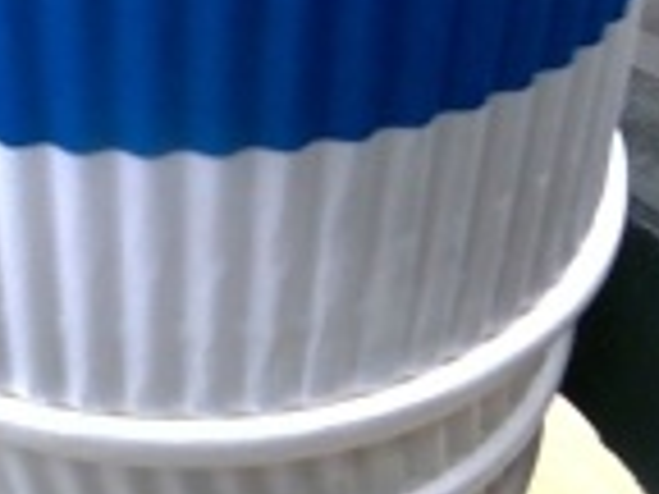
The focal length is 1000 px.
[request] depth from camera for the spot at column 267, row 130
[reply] About 5.1 cm
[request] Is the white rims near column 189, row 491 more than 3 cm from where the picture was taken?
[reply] Yes
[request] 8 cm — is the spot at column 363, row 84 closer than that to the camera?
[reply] Yes
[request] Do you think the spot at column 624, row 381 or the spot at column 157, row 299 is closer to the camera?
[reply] The spot at column 157, row 299
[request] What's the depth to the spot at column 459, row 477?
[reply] About 7.3 cm
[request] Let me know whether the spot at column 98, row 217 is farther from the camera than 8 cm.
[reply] No
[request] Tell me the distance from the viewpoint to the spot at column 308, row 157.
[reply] About 5.3 cm
